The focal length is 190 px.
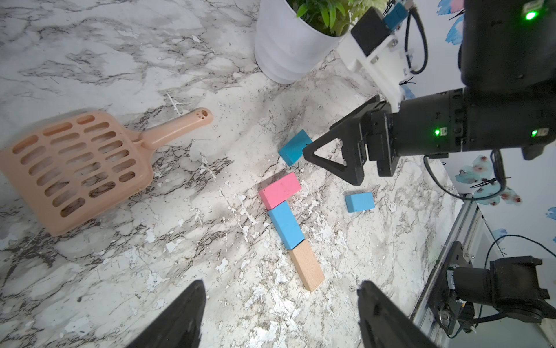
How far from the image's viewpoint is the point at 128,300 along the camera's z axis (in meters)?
0.191

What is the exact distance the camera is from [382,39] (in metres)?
0.171

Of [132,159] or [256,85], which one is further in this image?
[256,85]

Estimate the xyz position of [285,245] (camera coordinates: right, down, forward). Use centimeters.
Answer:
(0.7, 8.9, 27.1)

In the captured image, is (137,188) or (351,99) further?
(351,99)

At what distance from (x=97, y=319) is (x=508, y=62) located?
0.359 m

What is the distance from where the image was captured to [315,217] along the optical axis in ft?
1.033

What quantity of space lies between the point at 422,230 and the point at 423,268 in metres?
0.075

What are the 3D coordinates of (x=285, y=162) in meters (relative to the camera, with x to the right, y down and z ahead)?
(0.009, -0.022, 0.313)

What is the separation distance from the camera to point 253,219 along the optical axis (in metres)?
0.268

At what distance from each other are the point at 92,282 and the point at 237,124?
22.9cm

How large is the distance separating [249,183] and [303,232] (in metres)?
0.108

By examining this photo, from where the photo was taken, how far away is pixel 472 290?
0.371 m

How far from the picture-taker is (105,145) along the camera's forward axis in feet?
0.637

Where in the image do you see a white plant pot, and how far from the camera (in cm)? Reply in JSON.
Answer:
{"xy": [286, 51], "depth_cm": 27.9}

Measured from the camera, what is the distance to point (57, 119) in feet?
0.660

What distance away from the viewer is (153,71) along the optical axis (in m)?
0.257

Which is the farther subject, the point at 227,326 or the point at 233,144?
the point at 233,144
